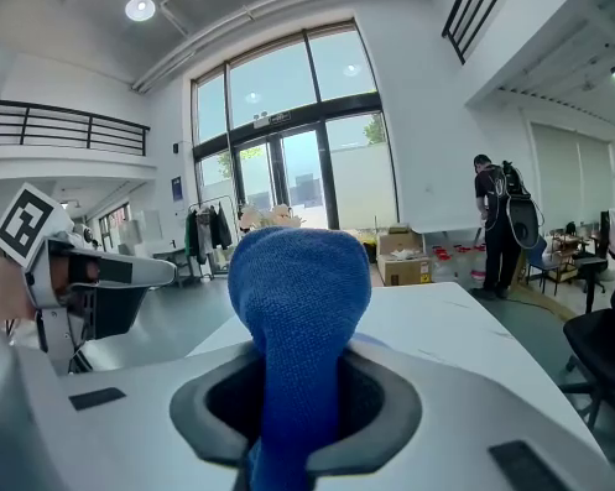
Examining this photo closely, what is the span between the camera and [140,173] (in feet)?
9.626

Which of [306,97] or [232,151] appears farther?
[232,151]

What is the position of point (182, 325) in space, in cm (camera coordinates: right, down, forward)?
(-145.5, 95.0, 184.0)

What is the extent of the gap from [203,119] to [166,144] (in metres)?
0.928

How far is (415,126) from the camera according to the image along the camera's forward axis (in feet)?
6.617

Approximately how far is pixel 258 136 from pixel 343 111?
1428mm

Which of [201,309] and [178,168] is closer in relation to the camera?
[201,309]

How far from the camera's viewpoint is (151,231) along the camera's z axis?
3.214m

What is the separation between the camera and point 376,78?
6.807 ft

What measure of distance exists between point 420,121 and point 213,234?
3463mm

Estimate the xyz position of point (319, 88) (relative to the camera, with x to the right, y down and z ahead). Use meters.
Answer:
(0.220, -2.502, 2.460)

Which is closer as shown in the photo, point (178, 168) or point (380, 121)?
point (380, 121)

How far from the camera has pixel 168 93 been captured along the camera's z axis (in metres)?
2.756

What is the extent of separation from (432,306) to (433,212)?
2.212 m

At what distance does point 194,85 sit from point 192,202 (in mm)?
2647

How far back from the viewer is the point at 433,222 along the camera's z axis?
216.2cm

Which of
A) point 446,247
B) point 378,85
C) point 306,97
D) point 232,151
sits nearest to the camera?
point 446,247

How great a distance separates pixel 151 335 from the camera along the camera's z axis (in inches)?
64.14

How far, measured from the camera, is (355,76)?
7.514ft

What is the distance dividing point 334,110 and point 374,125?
631 mm

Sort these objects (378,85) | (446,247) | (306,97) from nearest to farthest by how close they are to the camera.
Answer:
1. (446,247)
2. (378,85)
3. (306,97)

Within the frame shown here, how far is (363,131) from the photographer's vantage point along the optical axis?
8.111 ft

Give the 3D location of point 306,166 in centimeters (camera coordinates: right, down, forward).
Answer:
(-1.4, -122.8, 276.7)
